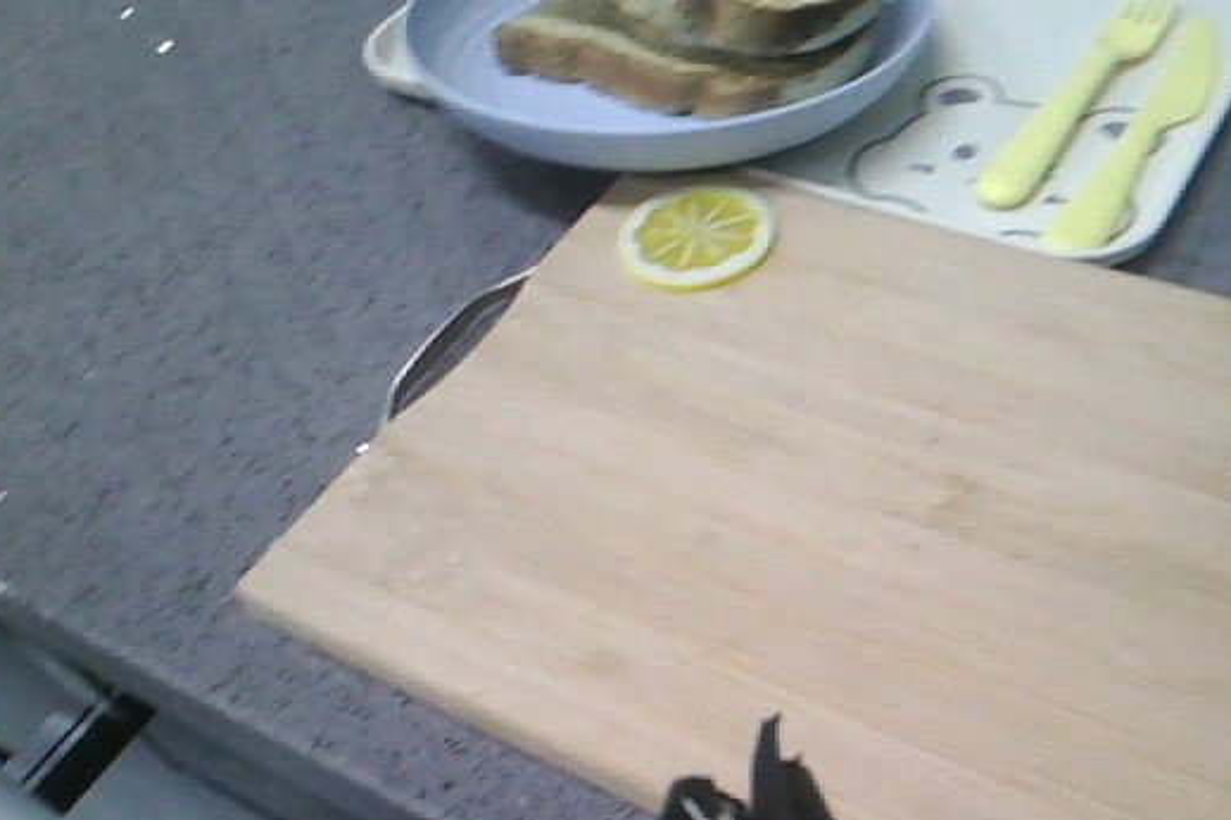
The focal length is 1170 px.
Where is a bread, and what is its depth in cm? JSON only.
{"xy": [590, 41], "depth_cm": 48.7}
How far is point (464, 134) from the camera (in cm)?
52.8
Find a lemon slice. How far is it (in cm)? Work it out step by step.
Position in the image: (699, 236)
Edge pixels: (619, 237), (773, 237)
Apparent size = 773 - 619 = 154 px
Actual size ≈ 5.8 cm
Distance = focal length · actual size / apparent size = 1170 · 5.8 / 154 = 44.1 cm
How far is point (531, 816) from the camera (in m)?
0.323
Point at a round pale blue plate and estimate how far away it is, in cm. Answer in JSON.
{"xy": [452, 48], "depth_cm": 51.2}
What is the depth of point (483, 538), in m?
0.364
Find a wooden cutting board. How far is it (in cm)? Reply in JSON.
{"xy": [1091, 564], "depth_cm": 33.5}
